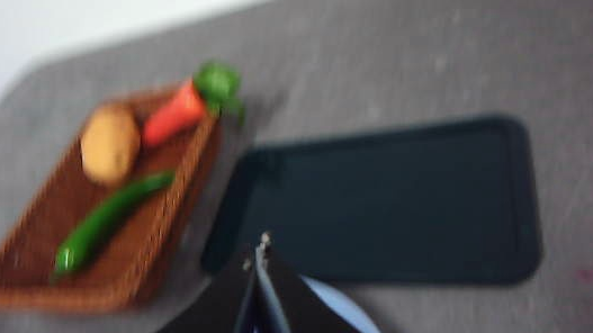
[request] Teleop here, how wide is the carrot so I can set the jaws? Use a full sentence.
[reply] The carrot is roughly 33 mm across.
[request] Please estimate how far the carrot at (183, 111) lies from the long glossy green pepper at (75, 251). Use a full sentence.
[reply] Taking depth into account, the carrot at (183, 111) and the long glossy green pepper at (75, 251) are 176 mm apart.
